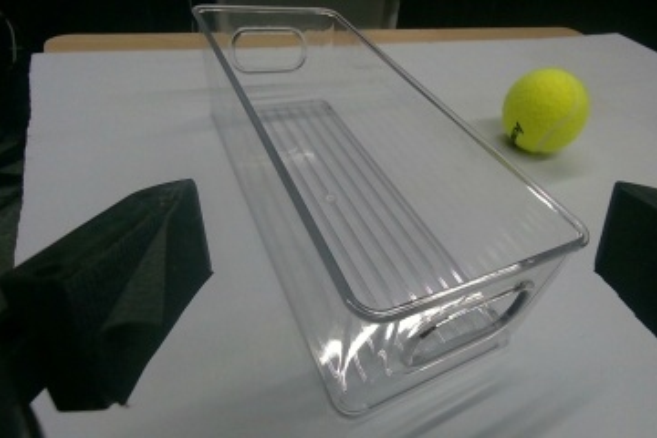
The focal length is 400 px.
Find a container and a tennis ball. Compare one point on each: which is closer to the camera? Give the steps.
Container: pixel (418, 239), depth ≈ 23.7 cm
Tennis ball: pixel (544, 117), depth ≈ 29.9 cm
Depths: 23.7 < 29.9
Closer to the camera: container
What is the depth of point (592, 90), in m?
0.477
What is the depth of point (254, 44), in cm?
30.5
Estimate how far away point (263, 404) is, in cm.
15.5
